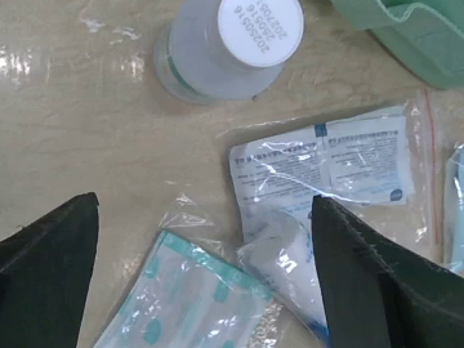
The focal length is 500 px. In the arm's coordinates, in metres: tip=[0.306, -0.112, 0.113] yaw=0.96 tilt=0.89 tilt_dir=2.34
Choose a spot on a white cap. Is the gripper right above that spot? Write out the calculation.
White cap: at (258, 14)
Where the gripper would land: (165, 178)
Offset right in the image ≈ 0.018 m
Offset up in the image ≈ 0.058 m
Image right, in the arm's axes = (cos(yaw), sin(yaw)) = (cos(0.96), sin(0.96)) = (0.574, 0.819)
Image up, in the arm's axes = (-sin(yaw), cos(yaw)) = (-0.819, 0.574)
Move = offset right × image right + offset up × image up = 0.018 × (0.574, 0.819) + 0.058 × (-0.819, 0.574) = (-0.037, 0.048) m
Target = tip + move = (0.306, -0.112) + (-0.037, 0.048) = (0.269, -0.064) m
Distance to move = √((-0.037)² + 0.048²) = 0.061 m
Lined up (within 0.02 m)? 0.061 ≥ 0.02, so no
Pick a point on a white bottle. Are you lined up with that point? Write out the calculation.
White bottle: at (236, 31)
Where the gripper would land: (165, 178)
Offset right in the image ≈ 0.011 m
Offset up in the image ≈ 0.053 m
Image right, in the arm's axes = (cos(yaw), sin(yaw)) = (cos(0.96), sin(0.96)) = (0.574, 0.819)
Image up, in the arm's axes = (-sin(yaw), cos(yaw)) = (-0.819, 0.574)
Move = offset right × image right + offset up × image up = 0.011 × (0.574, 0.819) + 0.053 × (-0.819, 0.574) = (-0.037, 0.039) m
Target = tip + move = (0.306, -0.112) + (-0.037, 0.039) = (0.269, -0.073) m
Distance to move = √((-0.037)² + 0.039²) = 0.054 m
Lined up (within 0.02 m)? 0.054 ≥ 0.02, so no
